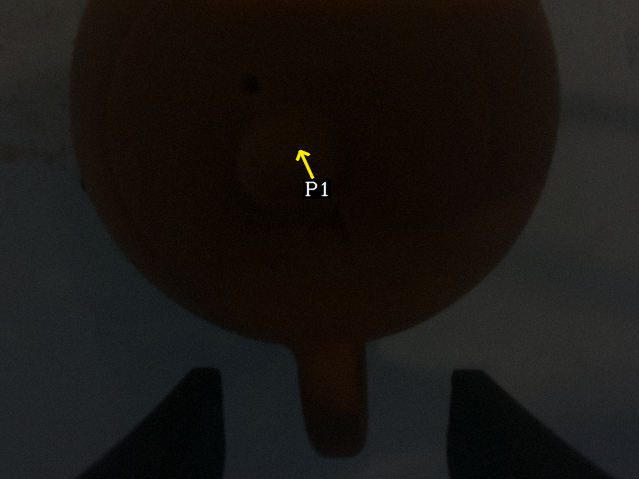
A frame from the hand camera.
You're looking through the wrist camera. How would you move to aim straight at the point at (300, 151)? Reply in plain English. Depth aside, aligning with the point at (300, 151) needs a move of 0.7 cm left and 5.4 cm up.
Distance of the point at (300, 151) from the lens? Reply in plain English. Judging by eye, the point at (300, 151) is 8.6 cm from the camera.
